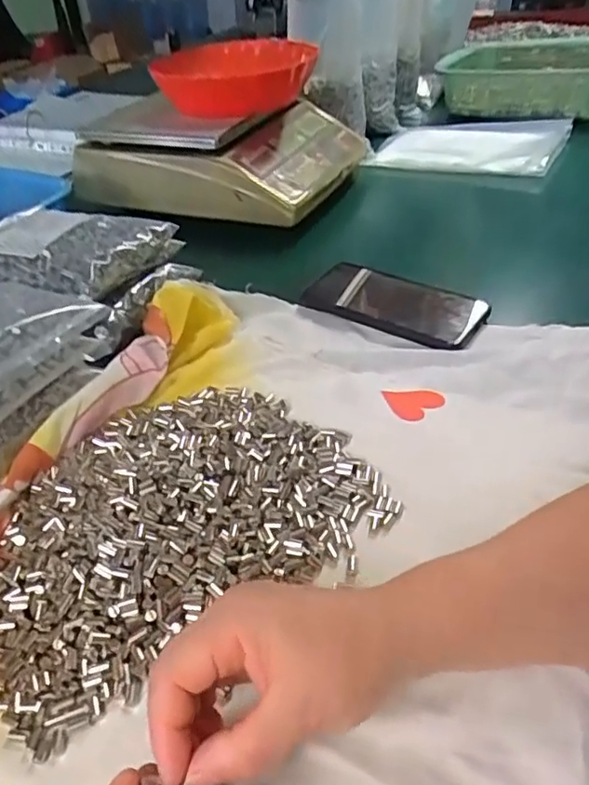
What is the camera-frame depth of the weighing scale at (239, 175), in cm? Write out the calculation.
Edge pixels: (77, 199), (365, 141)
Physical size parallel to the image plane ~ 40.5 cm
Apparent size = sqrt((365 - 77)**2 + (199 - 141)**2) = 294 px
Focal length ~ 600 px
Distance = focal length * physical size / apparent size = 600 * 40.5 / 294 = 82.7 cm
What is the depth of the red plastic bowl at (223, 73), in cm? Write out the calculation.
Edge pixels: (149, 73), (317, 59)
Physical size parallel to the image plane ~ 22.1 cm
Apparent size = sqrt((317 - 149)**2 + (73 - 59)**2) = 169 px
Distance = focal length * physical size / apparent size = 600 * 22.1 / 169 = 78.5 cm
